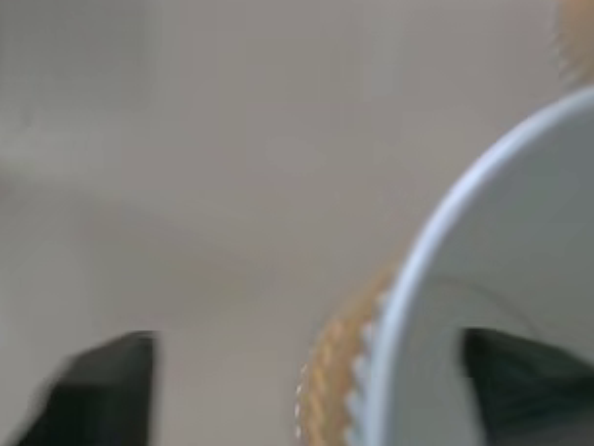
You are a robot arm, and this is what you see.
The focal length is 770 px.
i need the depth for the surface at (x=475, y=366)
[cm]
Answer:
9.2cm
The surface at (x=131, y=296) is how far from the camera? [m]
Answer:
0.160m
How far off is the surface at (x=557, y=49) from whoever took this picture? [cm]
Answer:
20.5cm
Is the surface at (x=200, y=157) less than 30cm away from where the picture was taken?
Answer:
Yes
